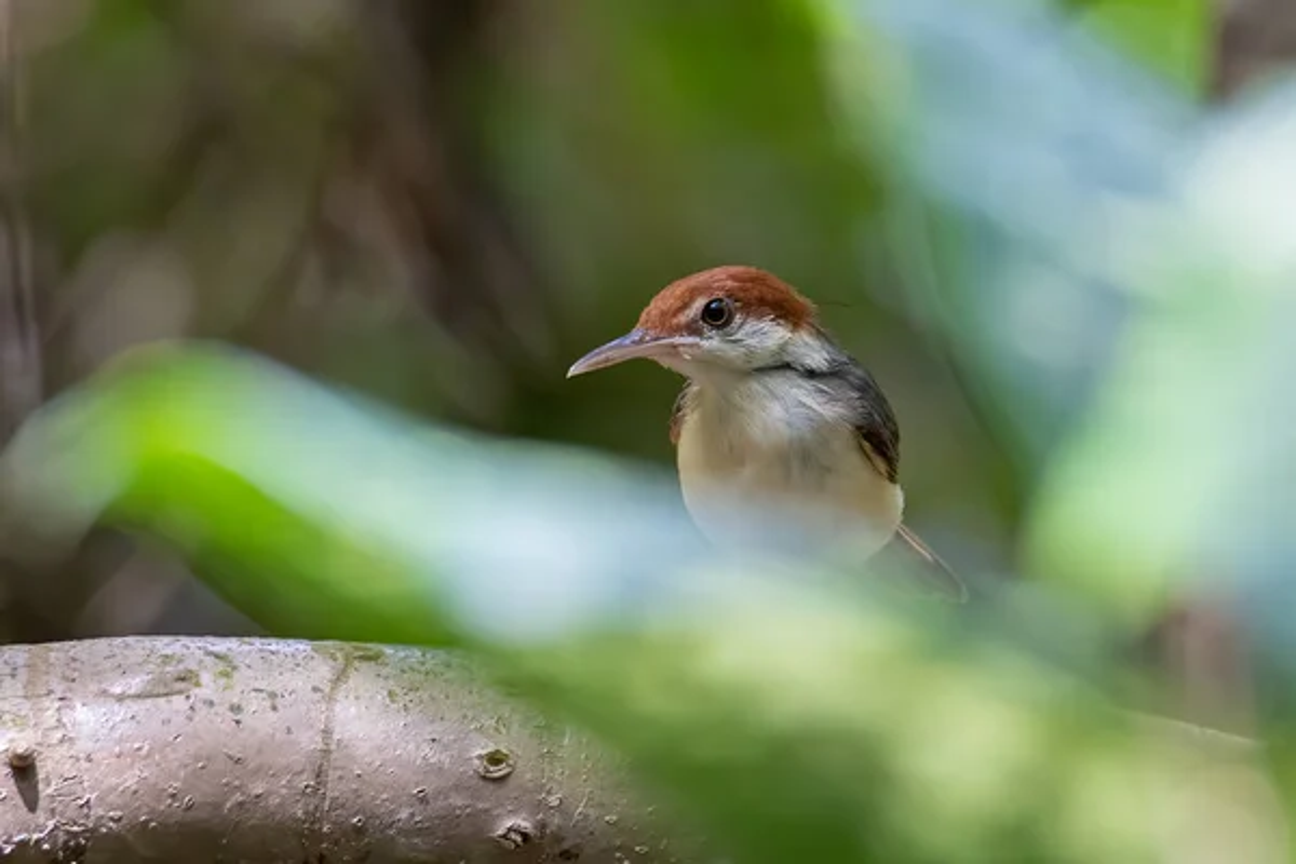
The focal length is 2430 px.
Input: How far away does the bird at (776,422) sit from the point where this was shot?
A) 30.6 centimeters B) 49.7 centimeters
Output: A)
